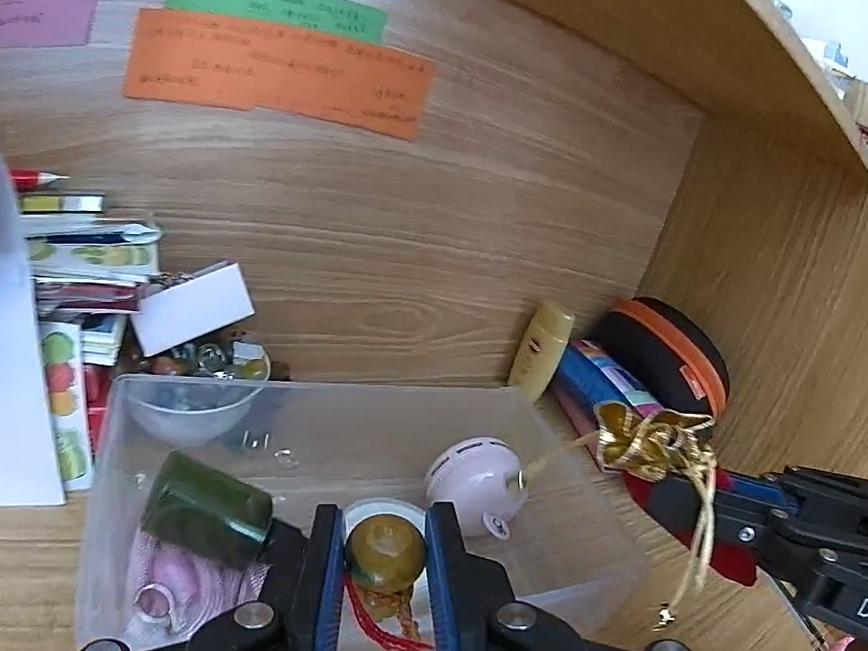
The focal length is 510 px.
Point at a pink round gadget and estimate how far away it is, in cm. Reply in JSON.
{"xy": [475, 486], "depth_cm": 27.2}
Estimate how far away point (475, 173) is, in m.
0.363
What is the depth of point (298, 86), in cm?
27.5
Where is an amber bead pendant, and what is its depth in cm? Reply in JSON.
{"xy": [387, 552], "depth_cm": 10.7}
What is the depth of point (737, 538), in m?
0.134
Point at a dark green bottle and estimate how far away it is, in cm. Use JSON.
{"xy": [208, 511], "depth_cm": 19.9}
